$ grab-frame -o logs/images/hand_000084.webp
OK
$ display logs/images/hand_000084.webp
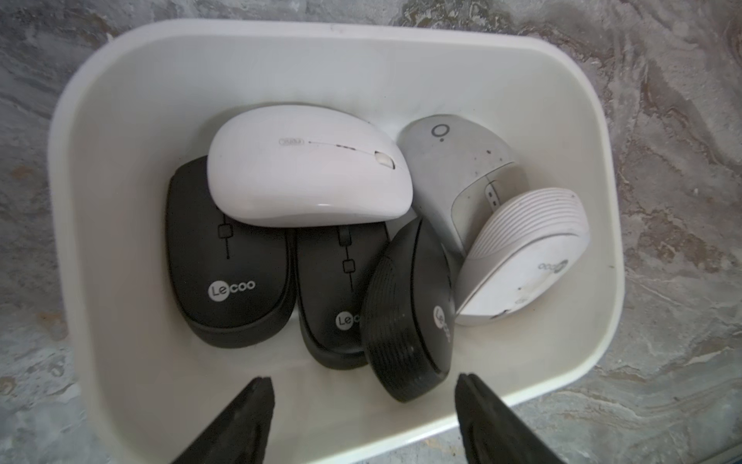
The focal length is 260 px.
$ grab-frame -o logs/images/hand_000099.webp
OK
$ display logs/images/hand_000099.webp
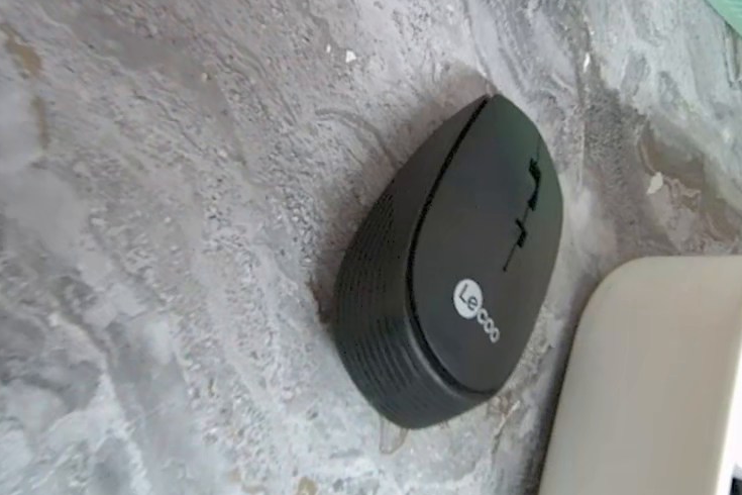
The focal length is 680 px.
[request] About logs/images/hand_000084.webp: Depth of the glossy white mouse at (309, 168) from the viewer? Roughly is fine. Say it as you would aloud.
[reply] one hundred twenty-two millimetres
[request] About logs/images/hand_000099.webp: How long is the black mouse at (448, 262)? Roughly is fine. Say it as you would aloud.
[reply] ninety-three millimetres
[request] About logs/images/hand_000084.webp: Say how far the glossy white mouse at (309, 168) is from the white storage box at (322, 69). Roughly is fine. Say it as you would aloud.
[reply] forty-one millimetres
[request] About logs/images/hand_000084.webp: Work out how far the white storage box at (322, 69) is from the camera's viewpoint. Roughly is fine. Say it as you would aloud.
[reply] one hundred sixteen millimetres
